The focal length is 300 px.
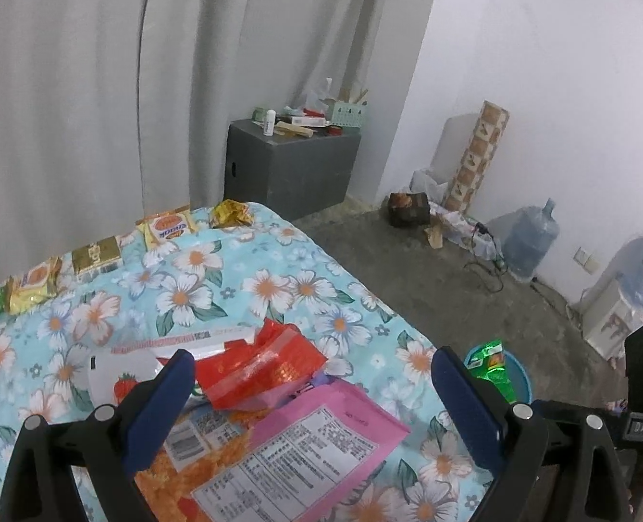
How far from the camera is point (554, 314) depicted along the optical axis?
1.30 metres

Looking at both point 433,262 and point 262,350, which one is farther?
point 433,262

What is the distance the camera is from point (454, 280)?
1.31 m

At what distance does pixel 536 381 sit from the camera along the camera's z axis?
3.032ft

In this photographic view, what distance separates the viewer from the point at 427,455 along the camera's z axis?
232 mm

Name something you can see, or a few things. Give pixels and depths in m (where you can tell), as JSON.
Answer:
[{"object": "water bottle", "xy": [529, 244]}, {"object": "red wrapper", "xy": [265, 369], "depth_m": 0.216}, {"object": "grey cabinet", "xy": [289, 167], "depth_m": 1.148}, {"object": "dispenser", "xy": [621, 297]}, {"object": "white strawberry packet", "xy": [121, 378], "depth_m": 0.178}, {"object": "flowered tablecloth", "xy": [265, 292], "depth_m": 0.356}]

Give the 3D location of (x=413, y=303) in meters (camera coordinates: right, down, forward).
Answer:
(0.368, 0.166, 1.134)

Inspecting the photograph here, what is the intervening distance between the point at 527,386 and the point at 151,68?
4.951 ft

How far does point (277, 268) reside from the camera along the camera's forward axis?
15.41 inches

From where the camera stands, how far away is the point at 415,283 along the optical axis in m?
1.23

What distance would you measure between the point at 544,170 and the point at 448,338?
3.937 feet

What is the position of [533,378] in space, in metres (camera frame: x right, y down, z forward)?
(0.899, 0.485, 0.936)

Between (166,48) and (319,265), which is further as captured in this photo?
(166,48)

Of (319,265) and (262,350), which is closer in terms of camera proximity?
(262,350)

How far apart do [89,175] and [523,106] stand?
2101 millimetres

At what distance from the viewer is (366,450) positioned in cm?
17.7

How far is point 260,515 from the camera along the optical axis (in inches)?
4.97

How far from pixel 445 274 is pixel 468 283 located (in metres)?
0.13
